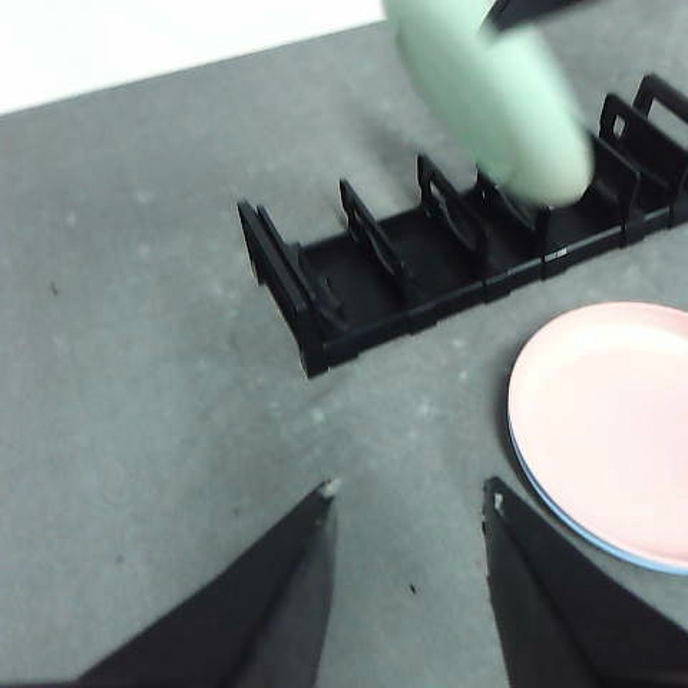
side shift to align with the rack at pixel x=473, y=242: Right by 0.05 m.
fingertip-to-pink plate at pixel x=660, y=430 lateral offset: Right by 0.17 m.
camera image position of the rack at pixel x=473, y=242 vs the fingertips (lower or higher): Higher.
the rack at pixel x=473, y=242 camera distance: 0.52 m.
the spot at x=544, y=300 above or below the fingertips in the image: Above.
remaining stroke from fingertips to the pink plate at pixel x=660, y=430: 0.31 m.
